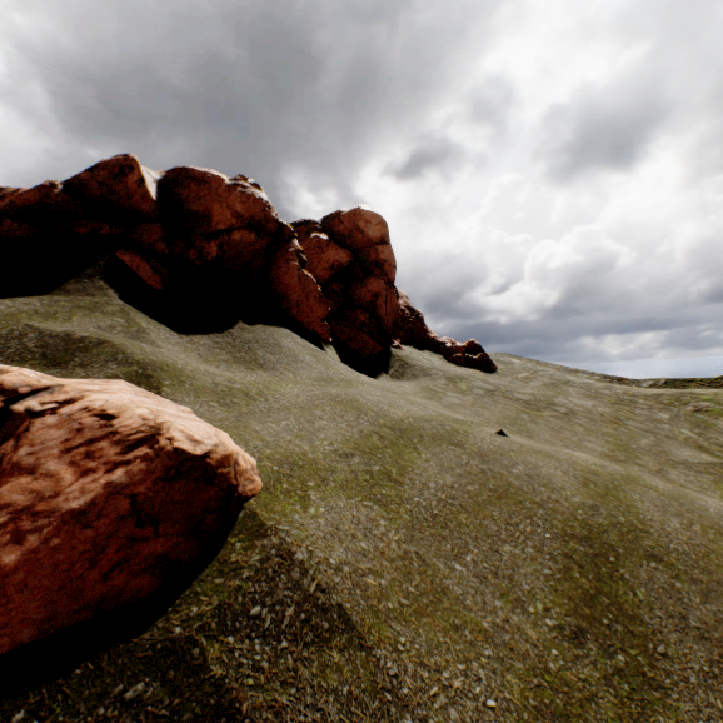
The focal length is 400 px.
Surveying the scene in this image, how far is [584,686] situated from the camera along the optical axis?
4.03m

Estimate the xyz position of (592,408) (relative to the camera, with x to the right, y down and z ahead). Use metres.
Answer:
(11.05, 2.27, 19.56)

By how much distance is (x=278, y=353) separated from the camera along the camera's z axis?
431 inches

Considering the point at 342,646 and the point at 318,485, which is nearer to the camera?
the point at 342,646

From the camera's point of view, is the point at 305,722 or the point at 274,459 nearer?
the point at 305,722

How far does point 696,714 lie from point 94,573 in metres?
6.05

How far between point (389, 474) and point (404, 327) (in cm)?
2009

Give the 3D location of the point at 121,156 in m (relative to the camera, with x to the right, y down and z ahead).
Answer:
(-7.45, -6.34, 12.28)

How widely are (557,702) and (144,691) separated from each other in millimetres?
3613

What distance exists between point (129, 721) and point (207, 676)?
1.62 feet

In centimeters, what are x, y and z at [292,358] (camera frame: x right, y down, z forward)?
(-196, -8, 1114)

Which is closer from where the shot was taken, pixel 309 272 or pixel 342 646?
pixel 342 646

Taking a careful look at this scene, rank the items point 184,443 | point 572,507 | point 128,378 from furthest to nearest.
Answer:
1. point 572,507
2. point 128,378
3. point 184,443

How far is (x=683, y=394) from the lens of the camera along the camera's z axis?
1452 inches

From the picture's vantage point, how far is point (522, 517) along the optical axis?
20.2ft

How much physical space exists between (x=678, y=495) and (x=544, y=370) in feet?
139

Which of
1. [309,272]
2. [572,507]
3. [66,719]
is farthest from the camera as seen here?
[309,272]

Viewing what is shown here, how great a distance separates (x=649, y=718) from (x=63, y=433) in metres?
6.67

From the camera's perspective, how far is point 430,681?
3296 mm

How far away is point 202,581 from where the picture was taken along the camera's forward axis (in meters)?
3.34

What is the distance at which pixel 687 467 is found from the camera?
1471cm

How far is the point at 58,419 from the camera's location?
175 inches

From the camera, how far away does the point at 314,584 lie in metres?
3.51
